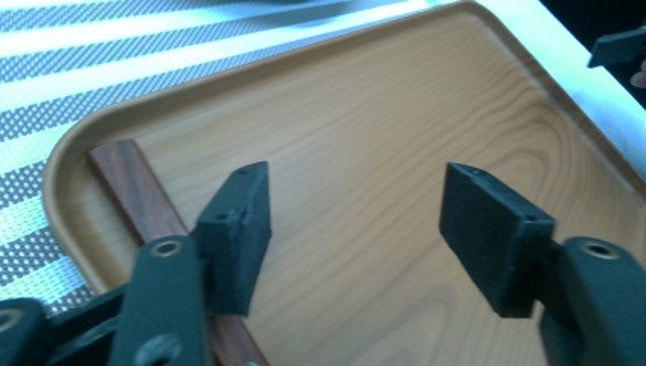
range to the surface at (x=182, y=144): 13.3 centimetres
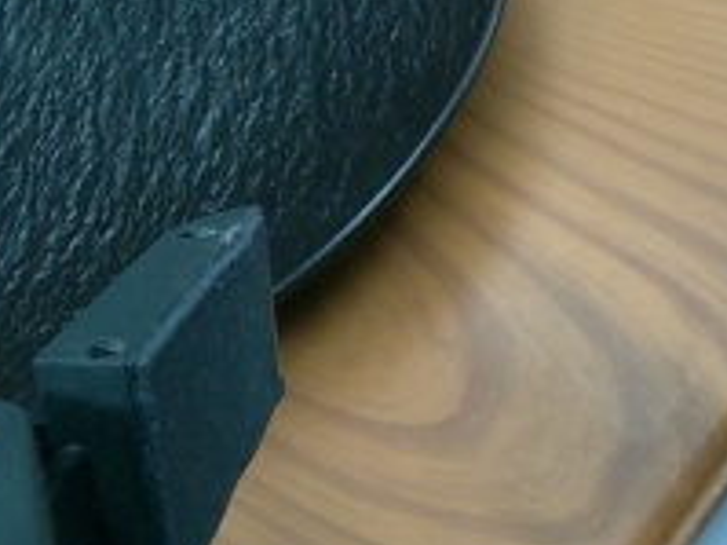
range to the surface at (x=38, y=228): 19.9 centimetres
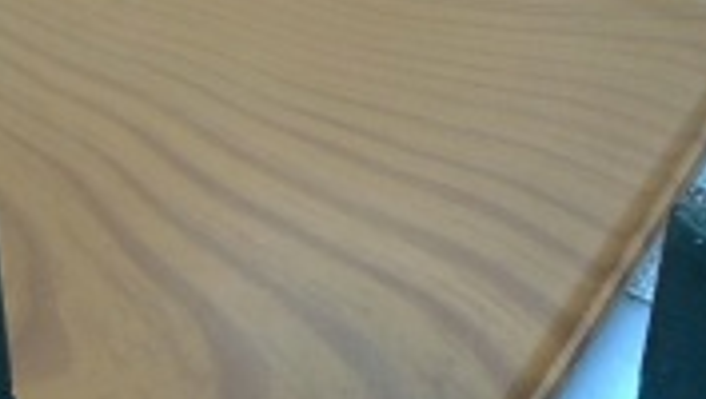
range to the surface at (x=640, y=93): 17.5 centimetres
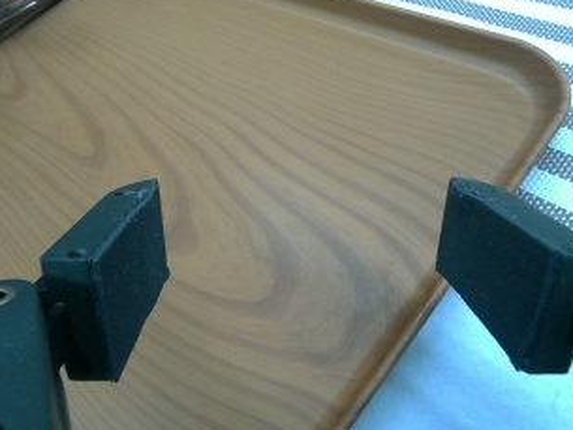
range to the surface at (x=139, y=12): 26.7 centimetres
